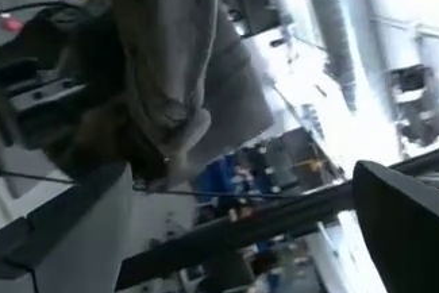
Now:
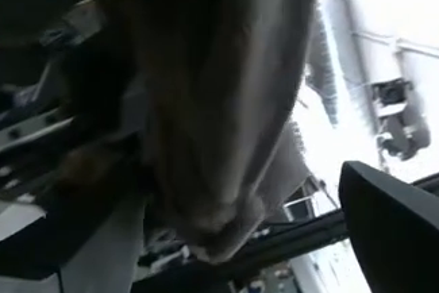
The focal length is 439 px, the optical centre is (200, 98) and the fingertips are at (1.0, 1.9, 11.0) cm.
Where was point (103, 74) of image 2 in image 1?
[110, 49]
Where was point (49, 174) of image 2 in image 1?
[67, 129]
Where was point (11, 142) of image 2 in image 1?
[35, 101]
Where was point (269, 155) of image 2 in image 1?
[204, 65]
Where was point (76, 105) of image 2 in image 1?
[88, 75]
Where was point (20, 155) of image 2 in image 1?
[43, 114]
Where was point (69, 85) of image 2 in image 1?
[81, 56]
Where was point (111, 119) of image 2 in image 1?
[118, 87]
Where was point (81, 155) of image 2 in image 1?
[94, 118]
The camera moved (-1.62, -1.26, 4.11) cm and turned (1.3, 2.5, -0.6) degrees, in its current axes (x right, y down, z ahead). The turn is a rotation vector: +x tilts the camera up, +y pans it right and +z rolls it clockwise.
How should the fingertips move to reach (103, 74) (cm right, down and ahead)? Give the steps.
Same point in image 1: (110, 49)
Lens distortion: small
Without the rotation = (110, 49) rotated by (-1.3, -2.5, 0.6) degrees = (91, 58)
Disparity in y = 58 - 74 = -16 px
Pixels from centre = 58 - 98 = -40 px
Depth = (focal length * move down - pixels from centre * move ahead) / disparity = (439 * (-1.26) - (-40) * 4.11) / (-16) = (-553.14 - (-164.4)) / (-16) = -388.74 / (-16) = 24.3 cm
Right of the camera = (x - centre x) * depth / focal length = (103 - 200) * 24.3 / 439 = -5.4 cm
Down from the camera = (y - centre y) * depth / focal length = (74 - 98) * 24.3 / 439 = -1.3 cm
Offset = (right, down, depth) - fingertips = (-5.4, -1.3, 24.3) - (1.0, 1.9, 11.0) = (-6.4, -3.2, 13.3) cm
Between the fingers? no
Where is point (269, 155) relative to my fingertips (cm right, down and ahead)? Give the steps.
Same point in image 1: (204, 65)
Lens distortion: small
Without the rotation = (204, 65) rotated by (-1.3, -2.5, 0.6) degrees = (185, 75)
Disparity in x = 185 - 269 = -84 px
Pixels from centre = 185 - 200 = -15 px
Depth = (focal length * move right - pixels from centre * move ahead) / disparity = (439 * (-1.62) - (-15) * 4.11) / (-84) = (-711.18 - (-61.65)) / (-84) = -649.53 / (-84) = 7.7 cm
Right of the camera = (x - centre x) * depth / focal length = (269 - 200) * 7.7 / 439 = 1.2 cm
Down from the camera = (y - centre y) * depth / focal length = (155 - 98) * 7.7 / 439 = 1.0 cm
Offset = (right, down, depth) - fingertips = (1.2, 1.0, 7.7) - (1.0, 1.9, 11.0) = (0.2, -0.9, -3.3) cm
Between the fingers? no
